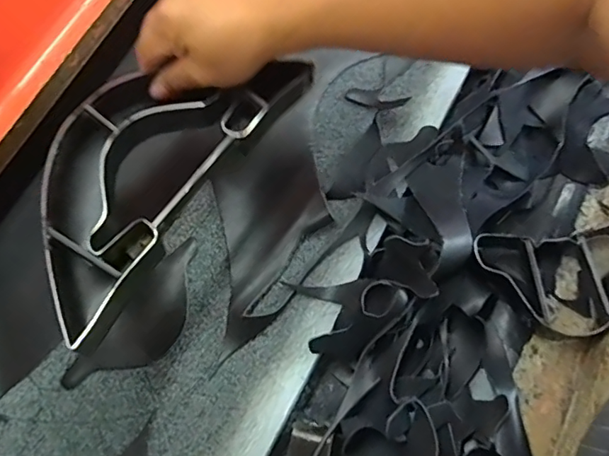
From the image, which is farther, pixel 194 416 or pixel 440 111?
pixel 440 111

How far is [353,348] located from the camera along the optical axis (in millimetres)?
433

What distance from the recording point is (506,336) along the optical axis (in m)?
0.438

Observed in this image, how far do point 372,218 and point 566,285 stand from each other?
0.570 feet

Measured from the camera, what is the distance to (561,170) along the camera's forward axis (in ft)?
1.590

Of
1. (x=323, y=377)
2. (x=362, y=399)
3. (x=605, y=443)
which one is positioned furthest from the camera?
(x=323, y=377)

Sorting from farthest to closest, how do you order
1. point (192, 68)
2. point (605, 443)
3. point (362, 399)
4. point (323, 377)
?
point (323, 377) → point (362, 399) → point (192, 68) → point (605, 443)

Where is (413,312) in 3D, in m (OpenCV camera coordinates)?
(0.090, 0.070, 0.433)

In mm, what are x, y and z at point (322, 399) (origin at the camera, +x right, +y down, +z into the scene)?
(15, 146, 445)

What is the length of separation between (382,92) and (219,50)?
0.656 feet

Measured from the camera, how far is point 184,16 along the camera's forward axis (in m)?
0.350

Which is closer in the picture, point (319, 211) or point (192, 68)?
point (192, 68)

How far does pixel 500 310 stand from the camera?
0.450m

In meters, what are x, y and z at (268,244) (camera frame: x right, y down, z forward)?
(-0.032, 0.015, 0.460)

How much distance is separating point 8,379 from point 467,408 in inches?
14.74

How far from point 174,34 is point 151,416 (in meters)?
0.292

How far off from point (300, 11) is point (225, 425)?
313 millimetres

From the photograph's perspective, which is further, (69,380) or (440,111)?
(440,111)

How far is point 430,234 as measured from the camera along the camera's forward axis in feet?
1.498

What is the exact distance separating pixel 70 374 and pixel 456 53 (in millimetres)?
390

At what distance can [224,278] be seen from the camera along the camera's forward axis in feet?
1.479

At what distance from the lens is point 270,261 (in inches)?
17.87

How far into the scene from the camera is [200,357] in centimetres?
42.9
